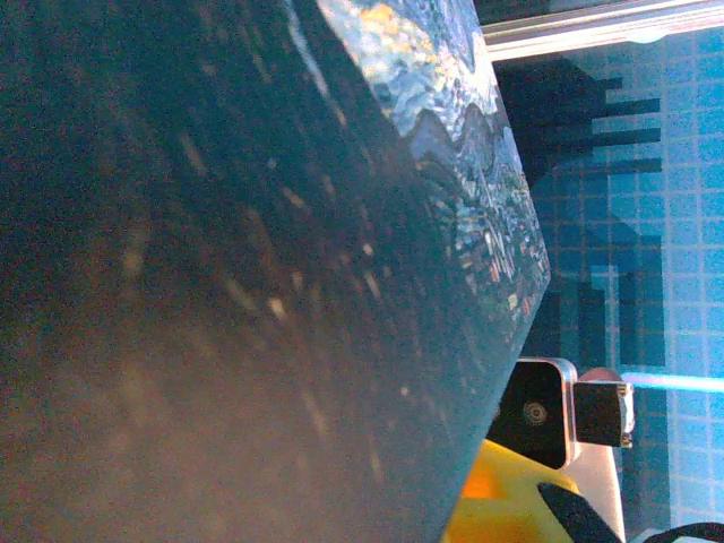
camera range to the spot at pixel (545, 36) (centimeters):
64.7
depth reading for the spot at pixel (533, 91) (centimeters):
67.0
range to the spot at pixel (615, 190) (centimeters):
61.4
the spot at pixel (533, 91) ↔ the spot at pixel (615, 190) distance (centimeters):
19.6
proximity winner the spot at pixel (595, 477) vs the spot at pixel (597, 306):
spot at pixel (595, 477)
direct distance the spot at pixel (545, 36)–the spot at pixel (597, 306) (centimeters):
40.1
